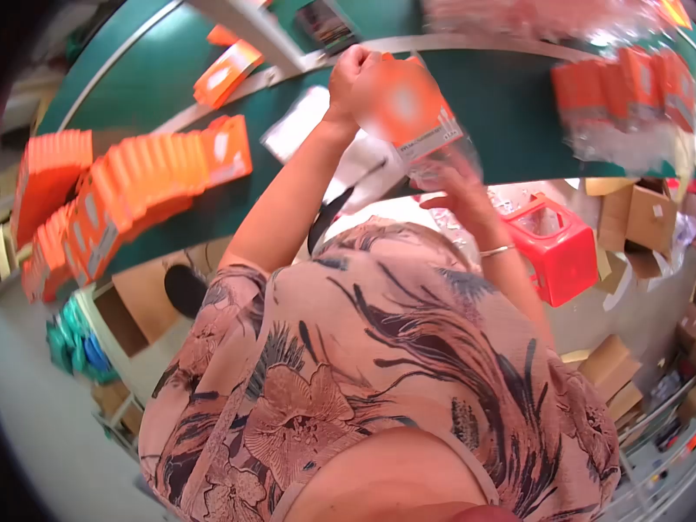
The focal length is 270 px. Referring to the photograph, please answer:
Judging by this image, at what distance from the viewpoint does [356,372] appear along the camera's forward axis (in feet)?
0.558

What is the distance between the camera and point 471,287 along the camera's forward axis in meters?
0.222

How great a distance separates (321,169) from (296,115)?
0.837ft

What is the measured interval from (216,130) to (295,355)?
52.2 cm

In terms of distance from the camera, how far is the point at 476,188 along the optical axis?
1.113 feet

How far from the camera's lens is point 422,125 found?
0.298 metres

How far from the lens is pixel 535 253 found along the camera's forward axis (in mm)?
887

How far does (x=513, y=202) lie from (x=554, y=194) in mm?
319

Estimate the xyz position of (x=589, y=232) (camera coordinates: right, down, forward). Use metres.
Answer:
(1.005, -0.133, 0.775)

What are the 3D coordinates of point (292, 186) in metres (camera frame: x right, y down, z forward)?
(-0.065, -0.085, 0.295)

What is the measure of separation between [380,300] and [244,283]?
0.150m

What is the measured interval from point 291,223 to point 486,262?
0.936 feet

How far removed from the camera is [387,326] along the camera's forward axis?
205mm

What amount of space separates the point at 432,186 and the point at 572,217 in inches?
47.90

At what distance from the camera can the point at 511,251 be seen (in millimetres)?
339

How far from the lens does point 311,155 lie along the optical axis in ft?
0.932

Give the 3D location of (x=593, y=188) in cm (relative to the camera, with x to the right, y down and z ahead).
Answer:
(153.2, -48.5, 110.4)

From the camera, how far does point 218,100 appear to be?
45.2 cm
